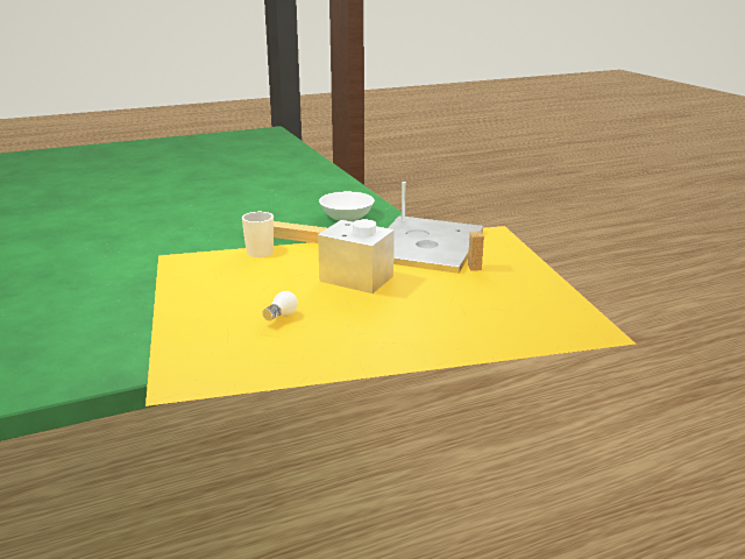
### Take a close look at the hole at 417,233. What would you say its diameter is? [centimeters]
3.7

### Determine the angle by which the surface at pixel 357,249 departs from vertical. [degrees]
1

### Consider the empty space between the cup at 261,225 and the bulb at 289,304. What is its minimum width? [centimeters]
17.4

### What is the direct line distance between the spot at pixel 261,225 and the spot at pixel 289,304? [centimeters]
20.5

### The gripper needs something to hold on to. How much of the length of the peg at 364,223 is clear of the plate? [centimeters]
1.1

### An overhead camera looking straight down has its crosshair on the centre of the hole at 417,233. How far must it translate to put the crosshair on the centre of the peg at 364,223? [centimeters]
16.6

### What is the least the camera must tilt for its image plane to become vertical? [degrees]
25

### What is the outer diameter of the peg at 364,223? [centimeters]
3.2

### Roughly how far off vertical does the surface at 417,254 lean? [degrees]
89

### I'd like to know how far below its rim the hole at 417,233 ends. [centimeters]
0.3

